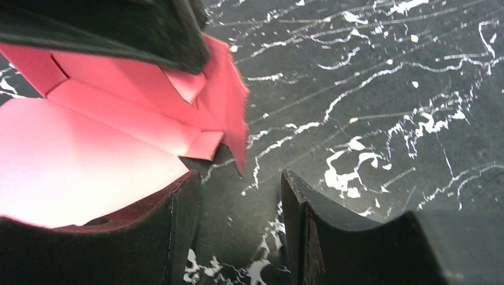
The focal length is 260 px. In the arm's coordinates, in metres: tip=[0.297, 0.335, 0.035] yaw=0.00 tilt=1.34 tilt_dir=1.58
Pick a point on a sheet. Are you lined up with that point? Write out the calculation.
Sheet: at (89, 154)
Going straight down, the gripper lands at: (240, 185)
Gap right in the image ≈ -0.105 m
Gap up in the image ≈ 0.024 m
Image right, in the arm's axes = (cos(yaw), sin(yaw)) = (cos(0.00), sin(0.00)) = (1.000, 0.000)
Image up, in the arm's axes = (-sin(yaw), cos(yaw)) = (0.000, 1.000)
Move = gap right × image right + gap up × image up = -0.105 × (1.000, 0.000) + 0.024 × (0.000, 1.000) = (-0.105, 0.024) m
Target = tip + move = (0.297, 0.335) + (-0.105, 0.024) = (0.192, 0.359) m
Distance to move = √((-0.105)² + 0.024²) = 0.108 m
Lined up (within 0.02 m)? 0.108 ≥ 0.02, so no
